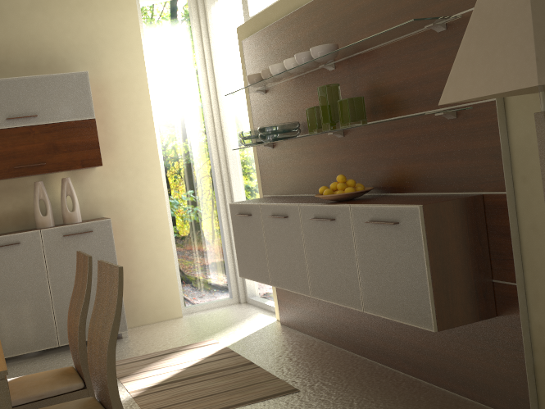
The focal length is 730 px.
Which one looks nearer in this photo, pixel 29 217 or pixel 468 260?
pixel 468 260

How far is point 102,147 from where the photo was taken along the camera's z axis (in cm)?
630

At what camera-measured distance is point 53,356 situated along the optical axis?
226 inches

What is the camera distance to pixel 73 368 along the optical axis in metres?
3.42

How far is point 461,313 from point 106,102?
4.04 m

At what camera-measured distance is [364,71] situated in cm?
411

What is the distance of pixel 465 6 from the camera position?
3.26m

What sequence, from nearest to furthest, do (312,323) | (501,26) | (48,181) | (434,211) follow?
(501,26) → (434,211) → (312,323) → (48,181)

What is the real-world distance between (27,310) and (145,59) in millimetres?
2447

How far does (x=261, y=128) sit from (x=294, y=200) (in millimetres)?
526

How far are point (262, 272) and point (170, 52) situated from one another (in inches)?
103

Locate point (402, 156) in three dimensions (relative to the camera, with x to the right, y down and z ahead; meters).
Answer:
(0.69, -0.25, 3.88)

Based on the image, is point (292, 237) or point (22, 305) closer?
point (292, 237)

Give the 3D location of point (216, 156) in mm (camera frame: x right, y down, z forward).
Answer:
(-525, -454, 6824)

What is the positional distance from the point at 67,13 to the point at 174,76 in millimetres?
1086

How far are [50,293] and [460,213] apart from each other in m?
3.72

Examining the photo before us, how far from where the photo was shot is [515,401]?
335cm

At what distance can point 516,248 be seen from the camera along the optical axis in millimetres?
3219

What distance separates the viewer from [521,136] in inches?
123

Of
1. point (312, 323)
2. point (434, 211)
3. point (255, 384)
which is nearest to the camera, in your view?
point (434, 211)

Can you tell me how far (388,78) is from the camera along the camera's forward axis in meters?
3.89

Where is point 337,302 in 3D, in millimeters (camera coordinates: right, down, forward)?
(360, 545, 4073)

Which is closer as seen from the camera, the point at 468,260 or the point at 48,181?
the point at 468,260
